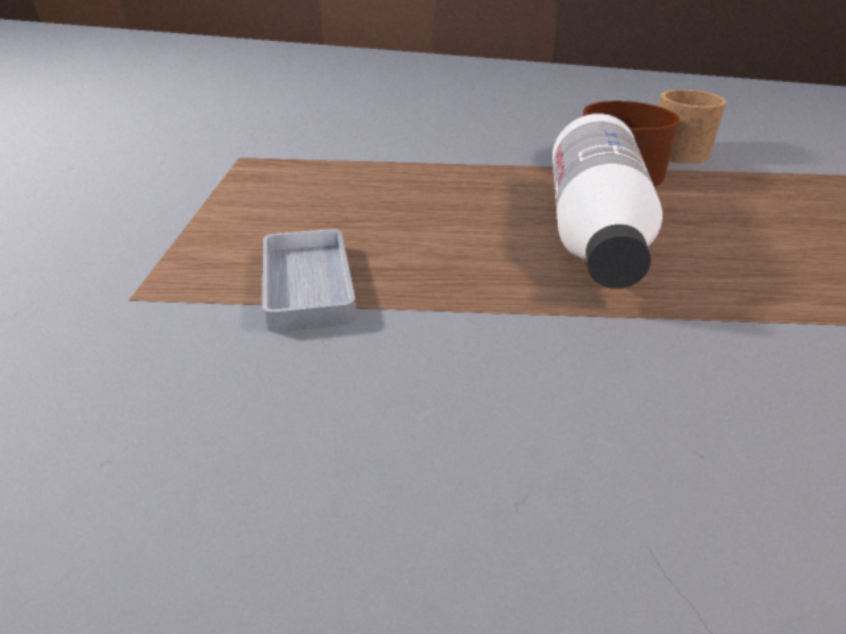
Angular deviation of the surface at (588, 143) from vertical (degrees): 66
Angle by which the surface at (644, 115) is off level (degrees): 90
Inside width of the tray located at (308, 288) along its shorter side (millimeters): 40
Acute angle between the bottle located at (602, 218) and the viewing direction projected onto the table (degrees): 8
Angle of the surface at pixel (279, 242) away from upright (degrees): 3
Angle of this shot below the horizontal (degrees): 36
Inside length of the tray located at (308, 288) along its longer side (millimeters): 76
